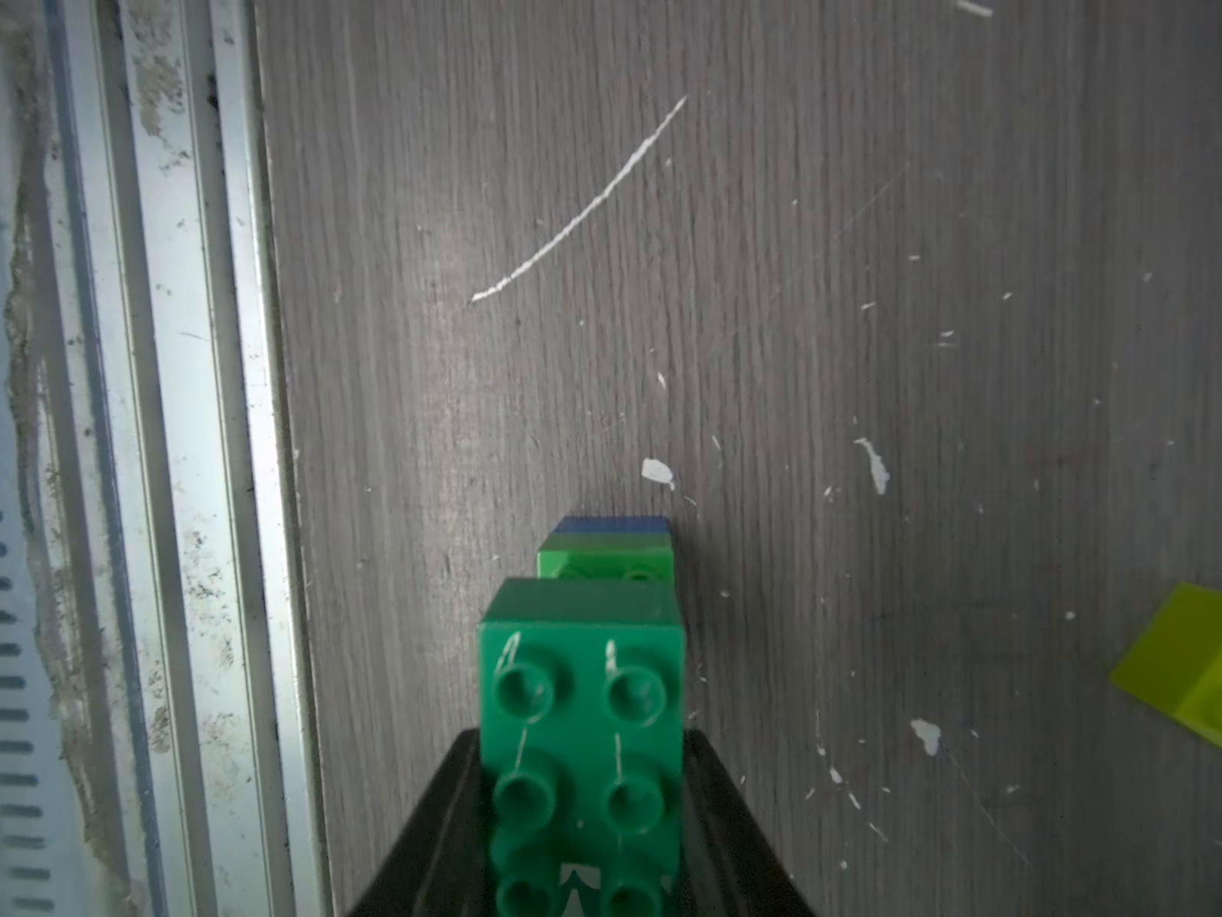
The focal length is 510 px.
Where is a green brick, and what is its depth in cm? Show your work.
Position in the image: (580, 641)
Endpoints: (480, 748), (681, 748)
Size in the image = 681 - 480 = 201 px
Physical size ≈ 3.0 cm
Depth = focal length · physical size / size in the image = 510 · 3.0 / 201 = 7.6 cm
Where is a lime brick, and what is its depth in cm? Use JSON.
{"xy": [1200, 679], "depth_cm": 12.2}
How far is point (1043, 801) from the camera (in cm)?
14.5
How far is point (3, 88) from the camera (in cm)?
16.6
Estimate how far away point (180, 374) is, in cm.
16.8
